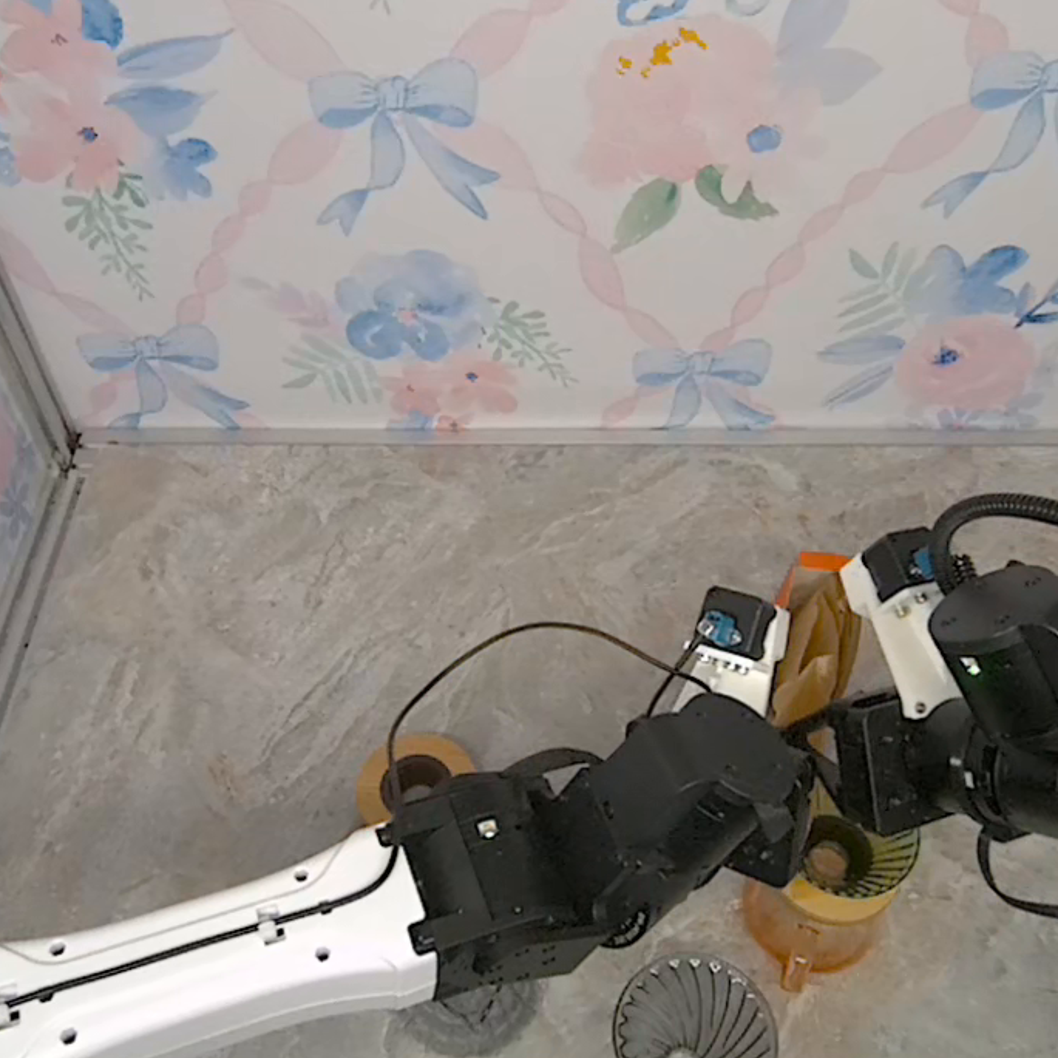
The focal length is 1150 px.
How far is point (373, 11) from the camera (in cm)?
94.3
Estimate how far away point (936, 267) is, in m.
1.135
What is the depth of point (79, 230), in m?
1.091
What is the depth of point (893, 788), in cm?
57.7
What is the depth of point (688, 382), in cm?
124.5
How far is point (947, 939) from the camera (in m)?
0.903
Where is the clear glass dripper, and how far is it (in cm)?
(700, 1043), 82.3 cm
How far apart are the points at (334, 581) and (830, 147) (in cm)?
61.2
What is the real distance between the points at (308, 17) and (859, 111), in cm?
47.6
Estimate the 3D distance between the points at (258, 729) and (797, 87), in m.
0.730
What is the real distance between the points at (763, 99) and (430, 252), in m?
0.338
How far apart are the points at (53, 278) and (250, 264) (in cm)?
20.1
